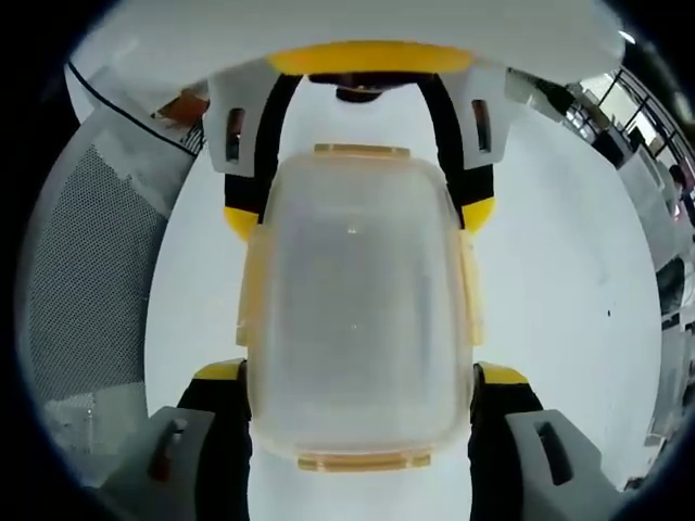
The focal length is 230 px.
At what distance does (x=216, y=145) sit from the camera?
2.73 inches

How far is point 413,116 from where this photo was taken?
0.844 feet

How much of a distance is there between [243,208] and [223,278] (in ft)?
0.332

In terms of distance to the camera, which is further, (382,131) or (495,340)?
(382,131)

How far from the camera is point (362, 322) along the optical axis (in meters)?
0.175

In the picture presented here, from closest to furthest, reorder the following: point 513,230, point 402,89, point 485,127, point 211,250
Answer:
point 485,127 < point 211,250 < point 513,230 < point 402,89

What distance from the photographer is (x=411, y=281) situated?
0.186 metres

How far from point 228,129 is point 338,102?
263mm

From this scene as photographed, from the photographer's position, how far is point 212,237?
18.5cm

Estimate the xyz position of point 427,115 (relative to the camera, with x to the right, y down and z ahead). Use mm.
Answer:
(99, -207, 262)

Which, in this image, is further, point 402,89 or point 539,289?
point 402,89

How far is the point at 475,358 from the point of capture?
159 millimetres

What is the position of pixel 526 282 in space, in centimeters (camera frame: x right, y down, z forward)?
(16.8, 1.9, 18.3)

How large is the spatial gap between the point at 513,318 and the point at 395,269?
0.120 meters

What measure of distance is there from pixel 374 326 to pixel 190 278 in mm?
168

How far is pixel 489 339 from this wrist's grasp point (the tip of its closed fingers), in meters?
0.107

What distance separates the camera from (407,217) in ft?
0.658

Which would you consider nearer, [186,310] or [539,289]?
[186,310]

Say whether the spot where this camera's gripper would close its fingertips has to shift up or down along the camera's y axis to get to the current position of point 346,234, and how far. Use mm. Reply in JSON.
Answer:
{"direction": "up", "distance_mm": 80}

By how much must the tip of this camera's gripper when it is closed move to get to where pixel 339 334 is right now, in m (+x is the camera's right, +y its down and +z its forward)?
(-0.024, -0.001, 0.043)

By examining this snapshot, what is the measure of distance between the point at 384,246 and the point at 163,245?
22.9cm

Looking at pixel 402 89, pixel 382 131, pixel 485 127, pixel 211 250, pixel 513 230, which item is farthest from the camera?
pixel 402 89

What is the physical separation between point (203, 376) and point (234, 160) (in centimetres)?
9.9

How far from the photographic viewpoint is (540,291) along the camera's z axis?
181mm

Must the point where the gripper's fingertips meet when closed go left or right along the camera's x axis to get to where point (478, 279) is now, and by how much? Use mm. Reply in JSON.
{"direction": "right", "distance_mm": 96}

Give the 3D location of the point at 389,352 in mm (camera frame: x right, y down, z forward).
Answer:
(25, 68, 166)

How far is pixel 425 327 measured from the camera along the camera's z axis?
0.171 metres
